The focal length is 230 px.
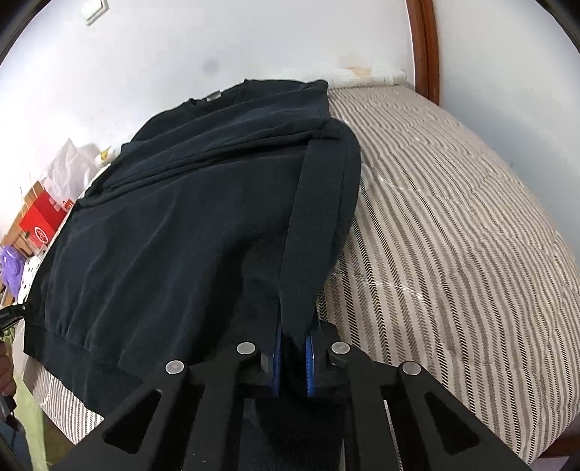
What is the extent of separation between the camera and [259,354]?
3.00 inches

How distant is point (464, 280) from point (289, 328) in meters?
0.124

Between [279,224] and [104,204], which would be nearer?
[279,224]

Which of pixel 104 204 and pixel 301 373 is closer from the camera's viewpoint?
pixel 301 373

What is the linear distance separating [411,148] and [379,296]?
196 millimetres

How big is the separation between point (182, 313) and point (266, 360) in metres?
0.083

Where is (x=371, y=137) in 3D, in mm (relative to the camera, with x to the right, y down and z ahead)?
(104, -127, 267)

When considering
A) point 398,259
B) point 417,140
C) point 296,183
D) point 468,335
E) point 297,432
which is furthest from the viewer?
point 417,140

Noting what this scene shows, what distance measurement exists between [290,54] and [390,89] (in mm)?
262

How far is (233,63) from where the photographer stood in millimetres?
471

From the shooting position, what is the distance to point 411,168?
21.4 centimetres

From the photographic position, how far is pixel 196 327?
0.405 ft

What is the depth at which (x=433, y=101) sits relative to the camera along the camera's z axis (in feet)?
1.497

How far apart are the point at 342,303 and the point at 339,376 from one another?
0.077 m

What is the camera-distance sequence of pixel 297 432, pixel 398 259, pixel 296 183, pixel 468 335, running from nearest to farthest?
pixel 297 432
pixel 468 335
pixel 398 259
pixel 296 183

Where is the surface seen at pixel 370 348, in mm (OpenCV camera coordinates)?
(47, 65, 119)

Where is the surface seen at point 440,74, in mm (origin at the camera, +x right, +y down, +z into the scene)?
(372, -410, 386)

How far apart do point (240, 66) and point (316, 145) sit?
0.476 meters

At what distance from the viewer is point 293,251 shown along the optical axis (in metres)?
0.136

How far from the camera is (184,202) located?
0.207 metres

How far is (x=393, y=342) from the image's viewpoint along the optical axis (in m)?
0.118

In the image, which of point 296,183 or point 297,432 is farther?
point 296,183

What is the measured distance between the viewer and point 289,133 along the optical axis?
0.234 m
